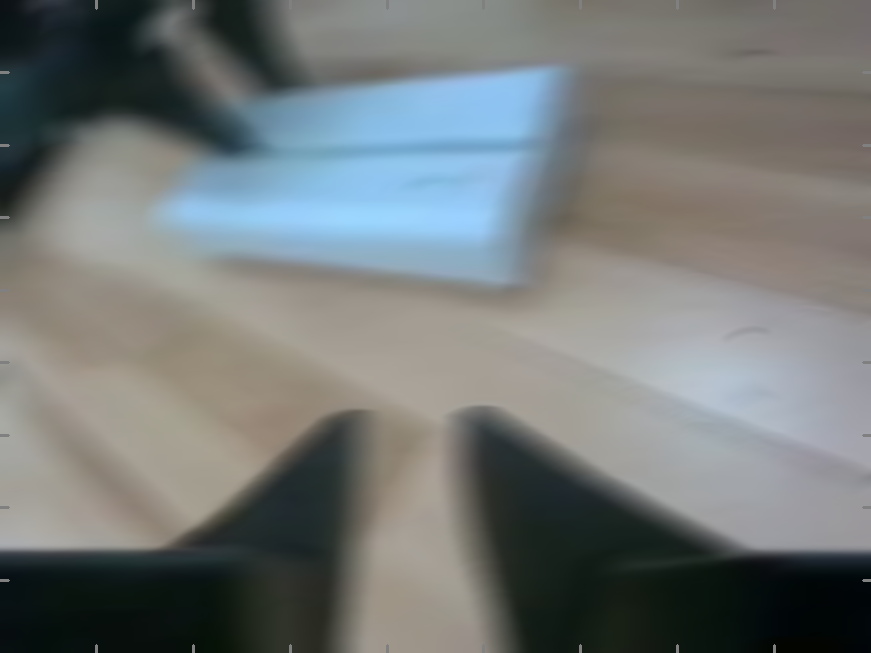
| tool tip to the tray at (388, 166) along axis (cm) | 15.4 |
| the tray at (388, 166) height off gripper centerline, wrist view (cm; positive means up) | +3.3 |
